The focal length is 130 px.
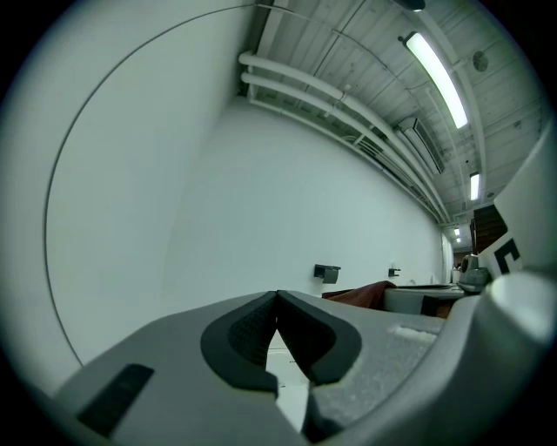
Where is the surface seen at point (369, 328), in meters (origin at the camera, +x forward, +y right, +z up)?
(0.047, 0.045, -0.052)

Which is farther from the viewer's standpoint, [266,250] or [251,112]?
[251,112]

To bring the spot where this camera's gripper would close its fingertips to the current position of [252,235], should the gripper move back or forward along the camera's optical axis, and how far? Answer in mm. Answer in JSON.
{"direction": "forward", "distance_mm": 752}

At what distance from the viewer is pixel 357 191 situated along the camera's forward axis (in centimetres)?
127.7

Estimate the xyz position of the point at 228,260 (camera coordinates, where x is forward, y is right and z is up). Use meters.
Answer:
(0.786, -0.310, -0.230)

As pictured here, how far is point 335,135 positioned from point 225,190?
132.5 cm

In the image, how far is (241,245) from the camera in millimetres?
828

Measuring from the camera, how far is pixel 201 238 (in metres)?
0.76

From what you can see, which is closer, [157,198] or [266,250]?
[157,198]

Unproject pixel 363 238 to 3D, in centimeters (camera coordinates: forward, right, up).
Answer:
(118.9, 86.5, -13.9)

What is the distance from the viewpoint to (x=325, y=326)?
5.6 centimetres

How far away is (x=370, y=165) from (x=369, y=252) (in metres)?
1.18

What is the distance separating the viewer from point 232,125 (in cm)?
95.5

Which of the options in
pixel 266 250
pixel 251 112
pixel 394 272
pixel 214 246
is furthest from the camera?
pixel 394 272

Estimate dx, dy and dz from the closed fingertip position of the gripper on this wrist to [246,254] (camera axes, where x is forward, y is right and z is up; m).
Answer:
(0.719, -0.208, -0.143)

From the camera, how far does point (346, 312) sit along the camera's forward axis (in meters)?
0.07

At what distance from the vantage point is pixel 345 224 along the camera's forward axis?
1.14 metres

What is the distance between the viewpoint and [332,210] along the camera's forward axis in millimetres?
1110

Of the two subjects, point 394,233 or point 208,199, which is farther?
point 394,233

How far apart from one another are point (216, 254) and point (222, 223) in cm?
20.3

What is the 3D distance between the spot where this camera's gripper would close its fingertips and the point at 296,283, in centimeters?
88.0

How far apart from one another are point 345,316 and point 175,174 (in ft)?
2.90

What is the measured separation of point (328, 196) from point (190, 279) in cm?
123.5

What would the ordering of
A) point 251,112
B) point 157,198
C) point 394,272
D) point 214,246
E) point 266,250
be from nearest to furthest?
1. point 157,198
2. point 214,246
3. point 266,250
4. point 251,112
5. point 394,272

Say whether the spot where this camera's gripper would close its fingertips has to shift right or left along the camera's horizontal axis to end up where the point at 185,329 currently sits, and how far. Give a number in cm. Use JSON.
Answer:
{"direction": "left", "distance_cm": 5.3}

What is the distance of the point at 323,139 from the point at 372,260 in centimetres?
140.0

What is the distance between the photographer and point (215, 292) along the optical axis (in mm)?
724
